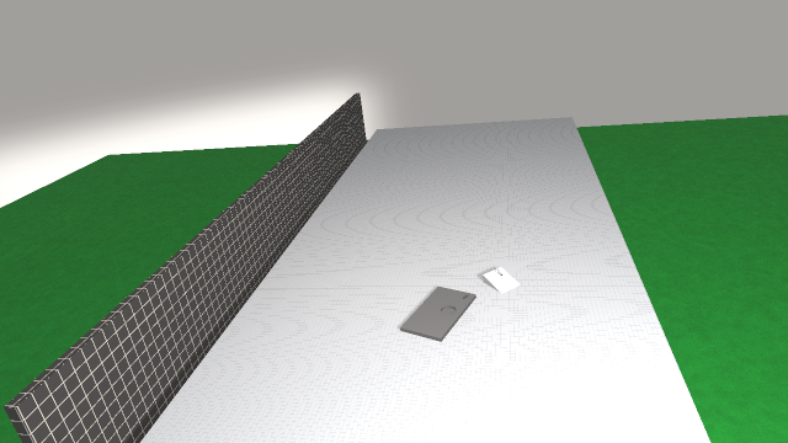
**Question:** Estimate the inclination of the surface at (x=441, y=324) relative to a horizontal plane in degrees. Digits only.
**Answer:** 1

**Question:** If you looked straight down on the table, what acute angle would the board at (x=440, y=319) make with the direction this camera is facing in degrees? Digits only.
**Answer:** 34

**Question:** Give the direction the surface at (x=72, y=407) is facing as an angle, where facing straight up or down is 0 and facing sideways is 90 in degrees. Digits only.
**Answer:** 90

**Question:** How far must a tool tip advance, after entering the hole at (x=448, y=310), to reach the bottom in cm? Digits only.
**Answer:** 0.6

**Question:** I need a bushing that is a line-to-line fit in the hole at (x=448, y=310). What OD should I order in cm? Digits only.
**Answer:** 3.2

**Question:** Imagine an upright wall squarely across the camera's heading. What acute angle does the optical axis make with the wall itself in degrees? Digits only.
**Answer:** 66

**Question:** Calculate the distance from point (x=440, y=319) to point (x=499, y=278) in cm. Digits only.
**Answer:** 19.0

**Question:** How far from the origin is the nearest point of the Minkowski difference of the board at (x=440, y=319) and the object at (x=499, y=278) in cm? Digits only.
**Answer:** 5.1

